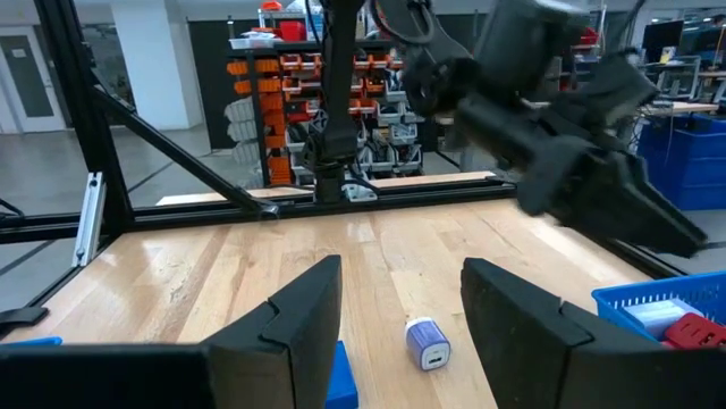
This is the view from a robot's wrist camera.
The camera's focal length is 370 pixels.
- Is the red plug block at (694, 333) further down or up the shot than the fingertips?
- Down.
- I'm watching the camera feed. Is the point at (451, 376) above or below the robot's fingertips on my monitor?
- Below.
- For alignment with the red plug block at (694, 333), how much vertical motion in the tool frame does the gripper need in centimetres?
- 12.9 cm down.
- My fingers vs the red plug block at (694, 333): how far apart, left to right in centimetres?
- 23.6 cm to the right.
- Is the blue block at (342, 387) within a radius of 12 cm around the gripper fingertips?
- Nope.
